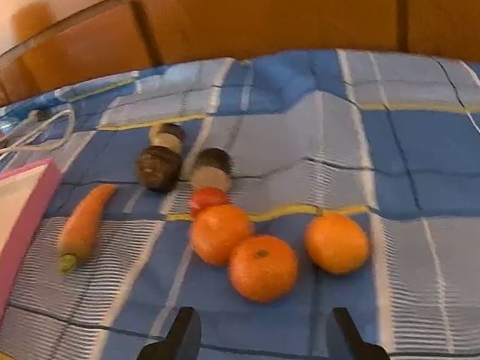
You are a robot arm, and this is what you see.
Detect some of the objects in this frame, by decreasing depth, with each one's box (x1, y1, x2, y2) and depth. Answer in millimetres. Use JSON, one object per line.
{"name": "brown mushroom", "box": [135, 123, 185, 193], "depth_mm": 278}
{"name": "brown mushroom", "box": [190, 148, 232, 193], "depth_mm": 259}
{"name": "red tomato", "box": [189, 187, 230, 217], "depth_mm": 247}
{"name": "orange carrot", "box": [57, 184, 117, 274], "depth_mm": 238}

